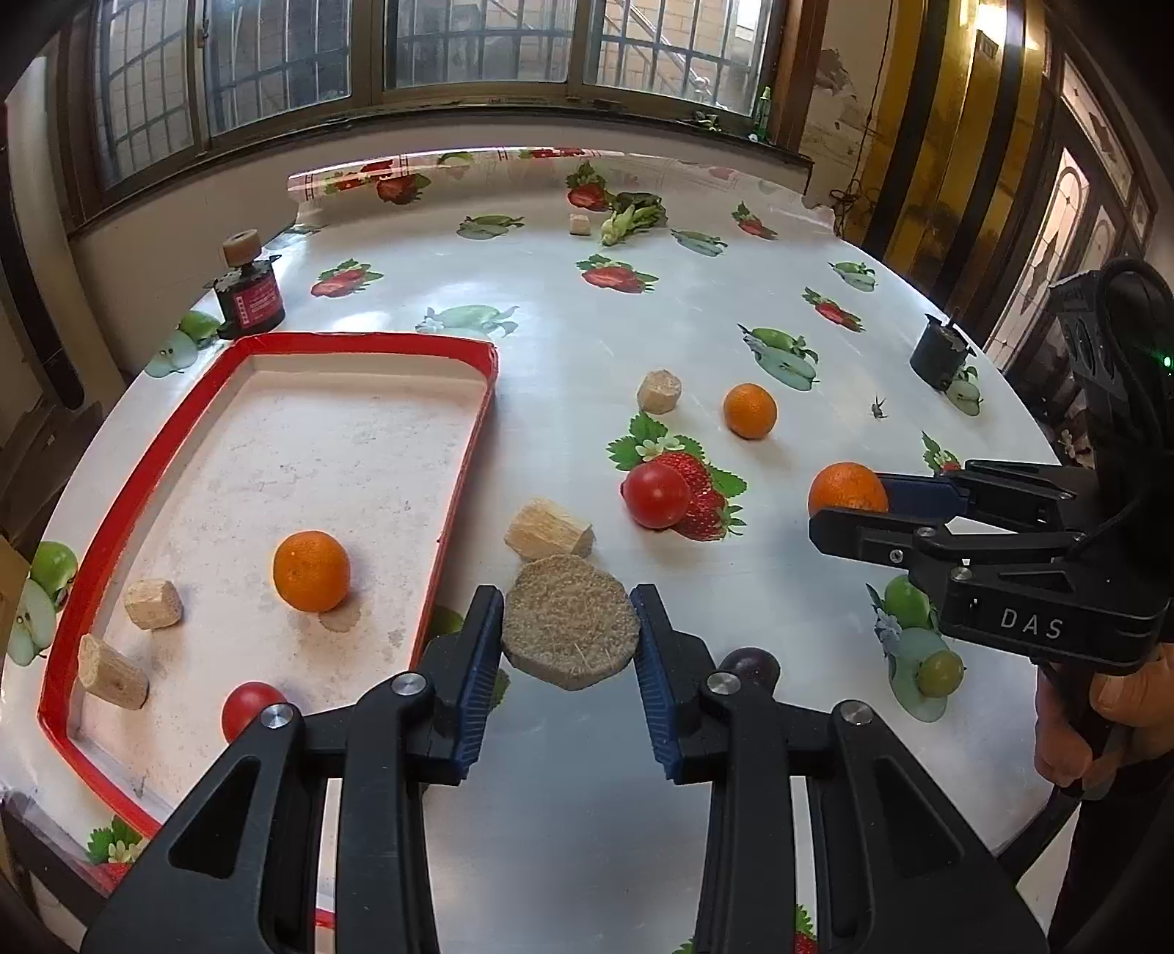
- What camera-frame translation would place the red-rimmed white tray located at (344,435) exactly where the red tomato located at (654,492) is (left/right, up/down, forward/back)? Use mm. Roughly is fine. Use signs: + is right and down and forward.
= 171, 32, -36
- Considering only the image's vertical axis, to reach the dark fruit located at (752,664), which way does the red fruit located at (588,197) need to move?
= down
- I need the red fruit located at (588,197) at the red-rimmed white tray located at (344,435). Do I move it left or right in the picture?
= left
